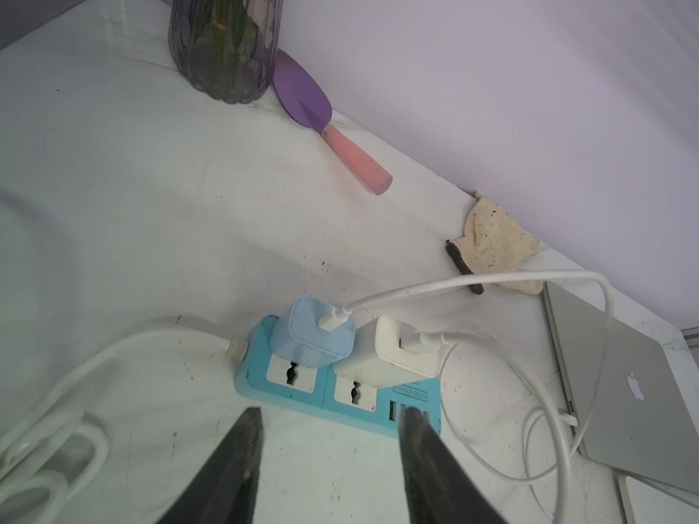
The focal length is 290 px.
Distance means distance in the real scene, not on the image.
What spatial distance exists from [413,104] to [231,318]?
34.4cm

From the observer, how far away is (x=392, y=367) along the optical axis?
0.18 m

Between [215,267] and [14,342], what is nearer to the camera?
[14,342]

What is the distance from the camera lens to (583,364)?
410mm

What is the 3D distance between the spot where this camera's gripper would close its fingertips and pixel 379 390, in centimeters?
13.6

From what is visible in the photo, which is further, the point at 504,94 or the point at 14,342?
the point at 504,94

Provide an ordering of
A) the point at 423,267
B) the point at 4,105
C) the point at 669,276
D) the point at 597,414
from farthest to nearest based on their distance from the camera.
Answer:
the point at 669,276, the point at 597,414, the point at 423,267, the point at 4,105

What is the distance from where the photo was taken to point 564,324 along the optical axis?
16.87 inches

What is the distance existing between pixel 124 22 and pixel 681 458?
0.85 meters

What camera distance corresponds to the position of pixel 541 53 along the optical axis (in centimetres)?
33.9

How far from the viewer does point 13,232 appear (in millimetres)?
176

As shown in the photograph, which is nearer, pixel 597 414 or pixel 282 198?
pixel 282 198

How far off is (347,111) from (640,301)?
0.69 meters

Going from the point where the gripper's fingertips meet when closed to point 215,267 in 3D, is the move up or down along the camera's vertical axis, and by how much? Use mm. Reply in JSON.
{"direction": "up", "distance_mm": 45}

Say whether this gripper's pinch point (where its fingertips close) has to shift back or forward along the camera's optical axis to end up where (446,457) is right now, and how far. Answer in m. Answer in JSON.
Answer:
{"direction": "back", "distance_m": 0.022}

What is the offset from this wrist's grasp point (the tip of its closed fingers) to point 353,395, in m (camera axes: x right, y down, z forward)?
(0.007, 0.043, 0.124)

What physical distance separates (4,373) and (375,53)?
42.1 centimetres

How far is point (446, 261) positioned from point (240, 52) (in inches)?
12.20

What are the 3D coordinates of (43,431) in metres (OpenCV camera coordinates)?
(-0.161, 0.083, 0.147)

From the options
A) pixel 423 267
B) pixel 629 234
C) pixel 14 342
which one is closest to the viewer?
pixel 14 342

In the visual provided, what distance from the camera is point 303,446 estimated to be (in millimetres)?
210

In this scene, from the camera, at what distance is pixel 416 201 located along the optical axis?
1.307ft

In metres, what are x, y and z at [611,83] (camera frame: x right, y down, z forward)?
(0.304, -0.194, 0.353)

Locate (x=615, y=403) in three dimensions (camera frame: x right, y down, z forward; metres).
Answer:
(0.351, 0.175, 0.406)

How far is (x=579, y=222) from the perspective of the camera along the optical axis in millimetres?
502

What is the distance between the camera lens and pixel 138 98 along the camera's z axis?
25.9 cm

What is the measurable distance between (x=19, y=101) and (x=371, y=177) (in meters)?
0.30
